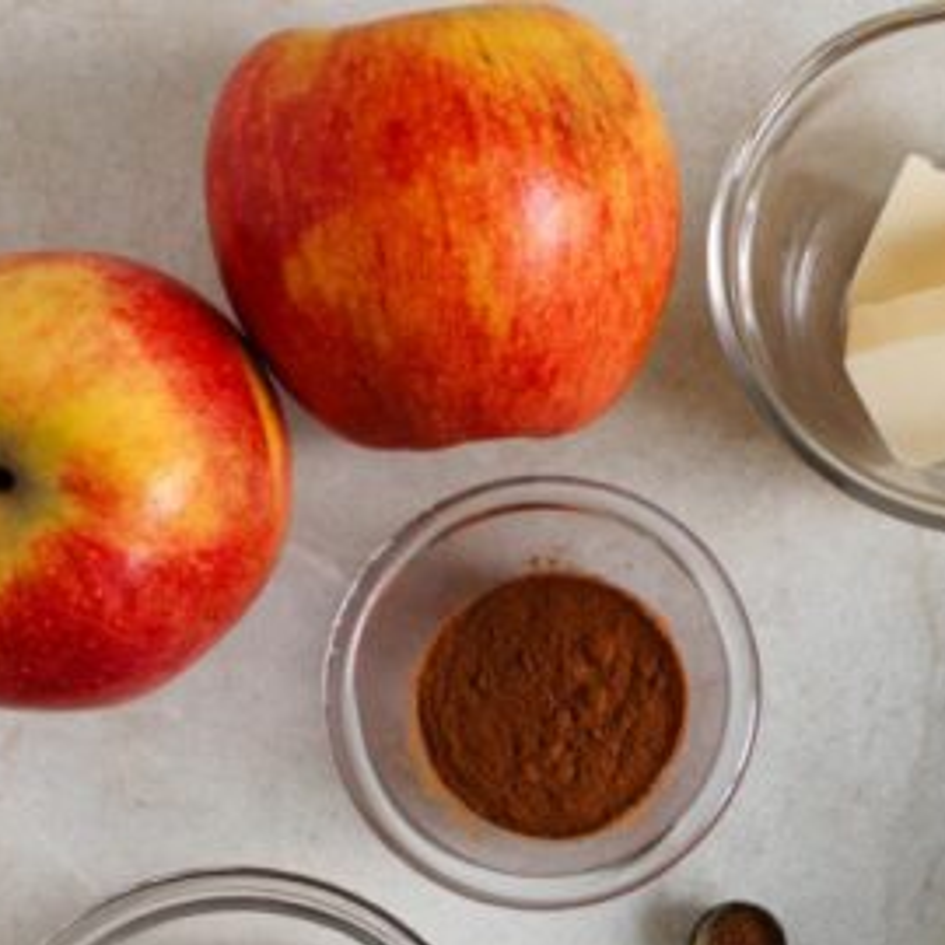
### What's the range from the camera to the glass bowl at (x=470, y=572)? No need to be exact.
55 centimetres

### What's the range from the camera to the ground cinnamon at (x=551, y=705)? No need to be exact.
53 centimetres

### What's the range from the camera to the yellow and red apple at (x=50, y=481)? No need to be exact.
48 centimetres

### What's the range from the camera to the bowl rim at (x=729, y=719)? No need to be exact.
55 centimetres

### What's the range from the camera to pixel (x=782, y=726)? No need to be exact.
55 centimetres

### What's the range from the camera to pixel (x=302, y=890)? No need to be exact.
54 centimetres

